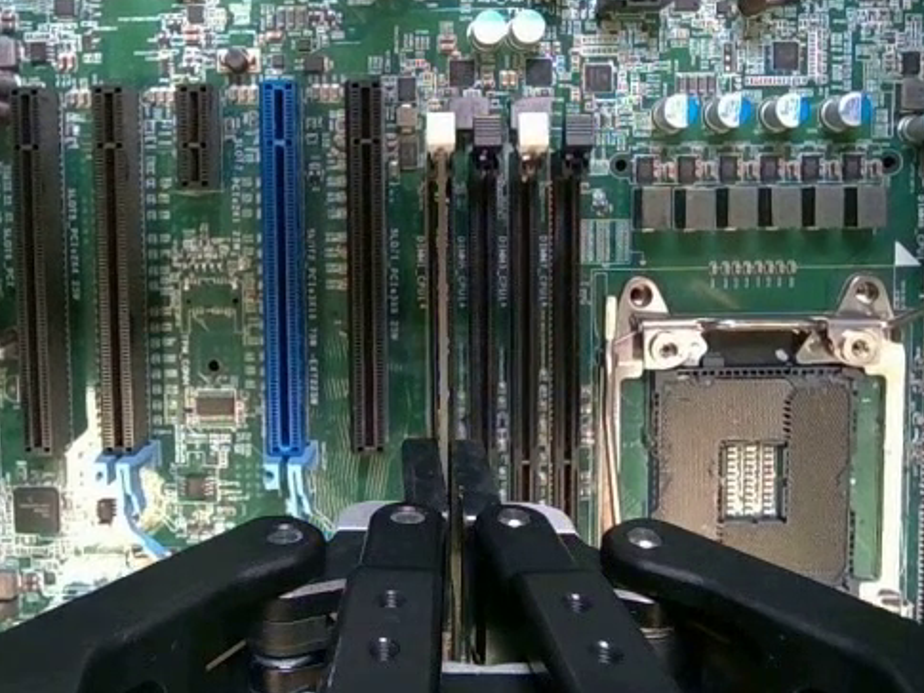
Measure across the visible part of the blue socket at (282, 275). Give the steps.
Actual size ≈ 9.0 cm
Endpoints: (279, 78), (286, 461)
Apparent size = √((286 − 279)² + (461 − 78)²) = 383 px
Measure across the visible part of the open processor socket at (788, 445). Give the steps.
Actual size ≈ 7.6 cm
Endpoints: (604, 445), (903, 445)
Apparent size = 903 − 604 = 299 px
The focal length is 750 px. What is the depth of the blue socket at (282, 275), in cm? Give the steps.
Depth = focal length × actual size / apparent size = 750 × 9.0 / 383 = 17.6 cm
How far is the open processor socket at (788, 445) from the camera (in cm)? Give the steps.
Depth = focal length × actual size / apparent size = 750 × 7.6 / 299 = 19.1 cm
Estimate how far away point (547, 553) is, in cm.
10.3
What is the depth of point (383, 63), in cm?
18.3
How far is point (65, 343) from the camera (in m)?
0.186
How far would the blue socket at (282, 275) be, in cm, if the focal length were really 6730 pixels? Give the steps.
Depth = focal length × actual size / apparent size = 6730 × 9.0 / 383 = 158.1 cm
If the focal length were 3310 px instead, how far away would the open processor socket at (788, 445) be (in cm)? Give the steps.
Depth = focal length × actual size / apparent size = 3310 × 7.6 / 299 = 84.1 cm
